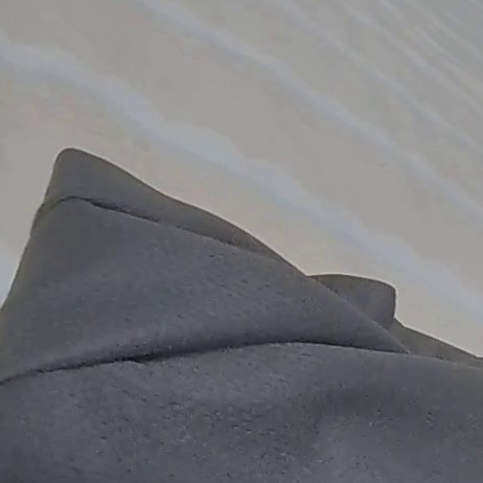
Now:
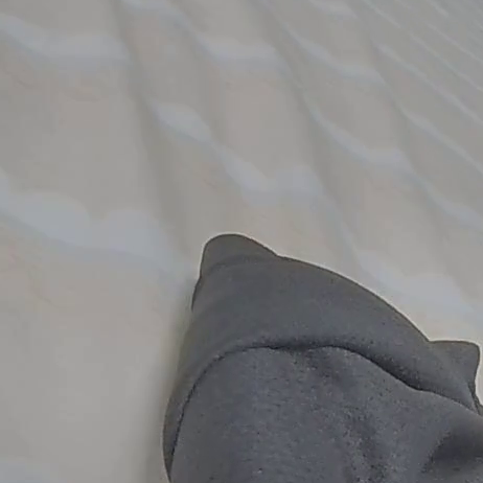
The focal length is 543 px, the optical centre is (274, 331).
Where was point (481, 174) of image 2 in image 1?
out of view
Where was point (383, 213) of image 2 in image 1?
out of view
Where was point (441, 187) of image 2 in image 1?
out of view
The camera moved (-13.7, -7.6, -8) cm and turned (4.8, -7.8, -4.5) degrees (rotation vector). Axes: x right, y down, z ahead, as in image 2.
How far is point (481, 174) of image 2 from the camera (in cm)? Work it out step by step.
Same point in image 1: out of view, so can't triangulate
Depth: about 34.4 cm
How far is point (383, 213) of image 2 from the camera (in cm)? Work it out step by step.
Same point in image 1: out of view, so can't triangulate
Depth: about 25.3 cm
